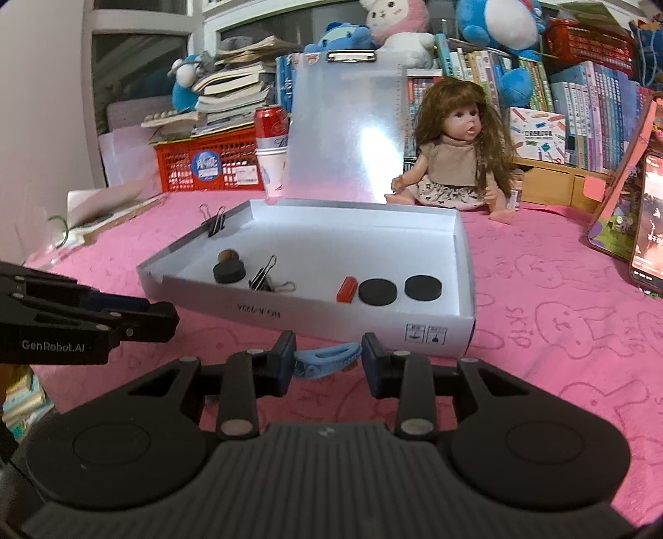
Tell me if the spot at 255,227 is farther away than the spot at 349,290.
yes
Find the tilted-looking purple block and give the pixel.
not in the image
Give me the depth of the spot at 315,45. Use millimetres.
555
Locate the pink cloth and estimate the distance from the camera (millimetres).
559,331, 197 mm
